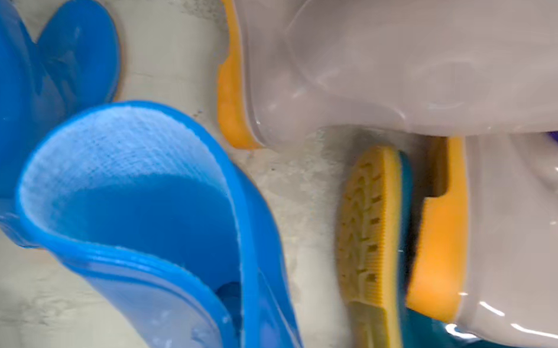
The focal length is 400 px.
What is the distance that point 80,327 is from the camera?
0.31 meters

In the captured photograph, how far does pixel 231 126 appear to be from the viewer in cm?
34.1

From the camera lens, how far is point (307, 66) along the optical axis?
310mm

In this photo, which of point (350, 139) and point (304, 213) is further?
point (350, 139)

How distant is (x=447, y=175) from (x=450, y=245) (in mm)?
51

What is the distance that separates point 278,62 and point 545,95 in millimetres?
176

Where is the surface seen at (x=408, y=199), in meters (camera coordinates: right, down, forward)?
(0.089, 0.017, 0.286)

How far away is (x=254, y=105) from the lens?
326mm

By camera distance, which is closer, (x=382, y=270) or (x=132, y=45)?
(x=382, y=270)

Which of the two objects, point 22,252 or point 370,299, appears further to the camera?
point 22,252

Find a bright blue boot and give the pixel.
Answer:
[166, 224]

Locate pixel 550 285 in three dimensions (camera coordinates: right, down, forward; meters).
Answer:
(0.163, 0.064, 0.250)

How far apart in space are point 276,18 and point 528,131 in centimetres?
19.6

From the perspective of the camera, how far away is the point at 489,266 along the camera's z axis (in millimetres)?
254

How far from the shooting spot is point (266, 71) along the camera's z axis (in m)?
0.32

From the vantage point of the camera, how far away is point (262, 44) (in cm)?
33.0

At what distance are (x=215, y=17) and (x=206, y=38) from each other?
0.03m

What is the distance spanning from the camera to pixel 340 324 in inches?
12.87
